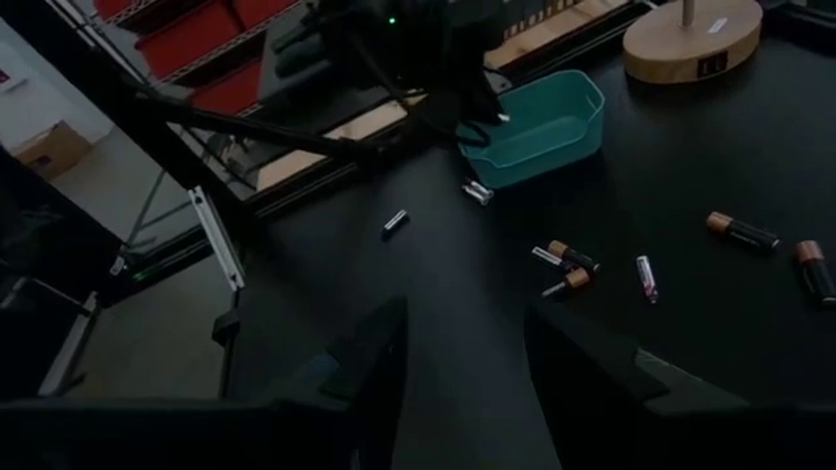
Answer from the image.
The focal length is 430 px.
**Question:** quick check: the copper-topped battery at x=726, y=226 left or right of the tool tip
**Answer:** Right

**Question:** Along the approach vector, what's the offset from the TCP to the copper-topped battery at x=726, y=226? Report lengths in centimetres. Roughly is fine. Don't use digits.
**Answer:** Twenty-three centimetres

